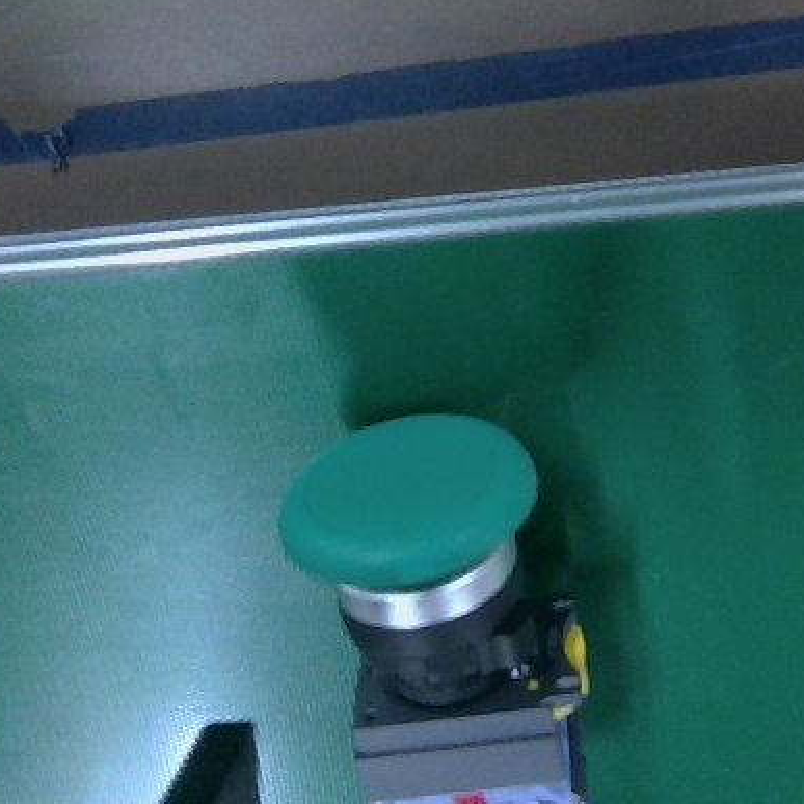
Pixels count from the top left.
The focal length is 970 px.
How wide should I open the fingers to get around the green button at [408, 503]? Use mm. ~39 mm
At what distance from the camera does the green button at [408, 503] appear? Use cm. ~14.3 cm
